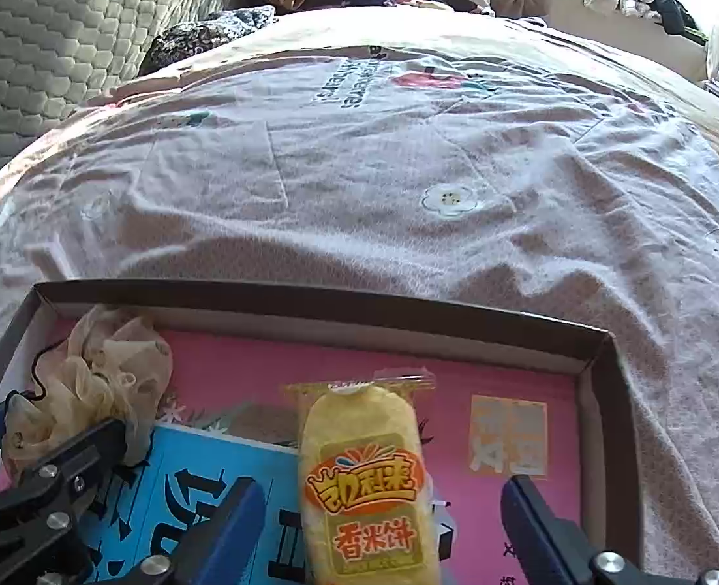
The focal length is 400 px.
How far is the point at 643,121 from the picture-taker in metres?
0.367

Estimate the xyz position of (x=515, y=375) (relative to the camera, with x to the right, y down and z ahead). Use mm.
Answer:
(65, 32, 154)

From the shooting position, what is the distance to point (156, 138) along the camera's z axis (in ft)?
1.134

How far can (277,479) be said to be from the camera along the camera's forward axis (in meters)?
0.135

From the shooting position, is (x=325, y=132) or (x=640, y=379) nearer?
(x=640, y=379)

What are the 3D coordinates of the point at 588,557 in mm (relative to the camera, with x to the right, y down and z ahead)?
(48, 53, 60)

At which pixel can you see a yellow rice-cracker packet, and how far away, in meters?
(367, 508), 0.104 meters

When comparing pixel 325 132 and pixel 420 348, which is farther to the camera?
pixel 325 132

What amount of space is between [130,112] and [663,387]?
60.4cm

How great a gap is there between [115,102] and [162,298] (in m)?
0.548

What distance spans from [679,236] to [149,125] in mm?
504

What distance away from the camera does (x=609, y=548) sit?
0.309 ft

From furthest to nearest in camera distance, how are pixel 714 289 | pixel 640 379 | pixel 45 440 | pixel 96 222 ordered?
pixel 96 222, pixel 714 289, pixel 640 379, pixel 45 440

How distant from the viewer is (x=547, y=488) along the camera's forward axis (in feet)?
0.403

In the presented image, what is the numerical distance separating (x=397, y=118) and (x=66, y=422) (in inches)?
12.14

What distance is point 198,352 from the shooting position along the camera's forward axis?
0.175m

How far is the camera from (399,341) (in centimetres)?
16.3

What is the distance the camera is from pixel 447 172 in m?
0.250
